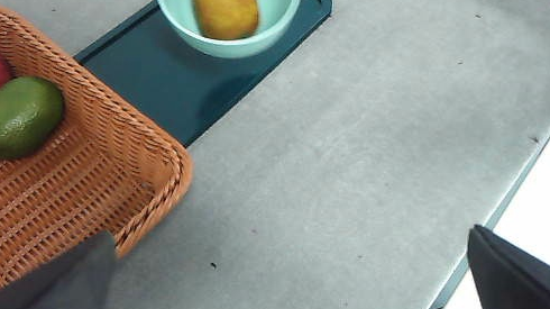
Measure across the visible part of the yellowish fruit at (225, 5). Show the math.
Actual size ≈ 6.3 cm
Opposite edges: (193, 5), (257, 5)
Size in pixels = 257 - 193 = 64 px
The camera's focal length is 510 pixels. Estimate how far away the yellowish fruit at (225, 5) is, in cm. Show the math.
Depth = focal length * actual size / size in pixels = 510 * 6.3 / 64 = 50.2 cm
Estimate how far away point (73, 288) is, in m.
0.10
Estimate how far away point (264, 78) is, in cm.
52.9
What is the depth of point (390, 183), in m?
0.46
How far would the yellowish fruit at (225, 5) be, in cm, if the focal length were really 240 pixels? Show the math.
Depth = focal length * actual size / size in pixels = 240 * 6.3 / 64 = 23.6 cm
